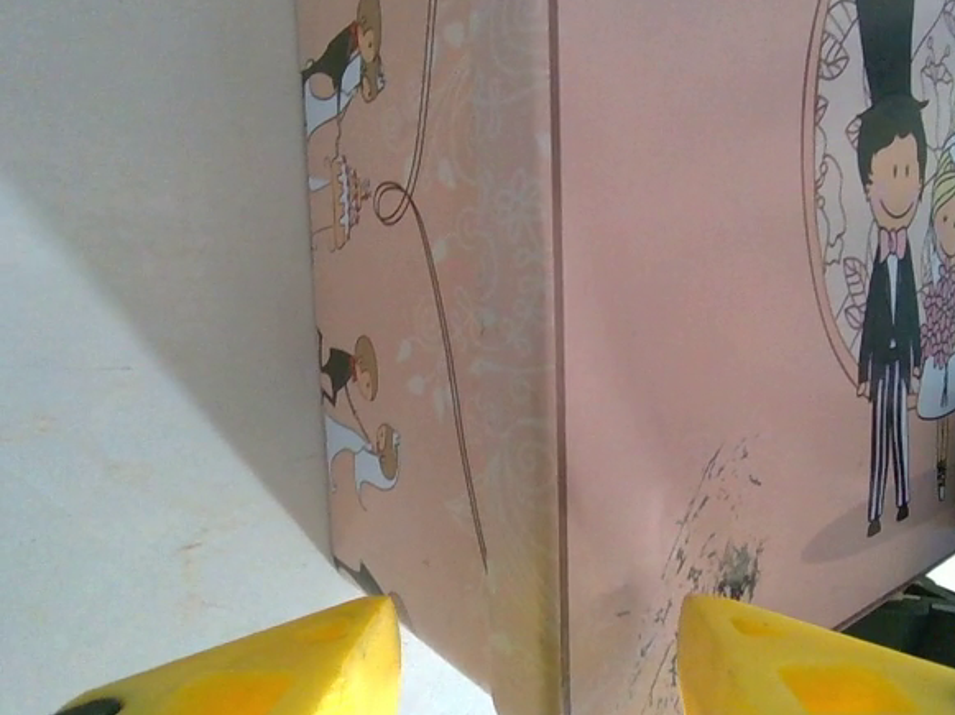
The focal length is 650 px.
wrist-cam vertical offset from the tool axis to the pink box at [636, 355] = Up: 39 millimeters.
the pink box left/right of gripper = Right.
TCP to the pink box along tool axis = 9 millimeters.
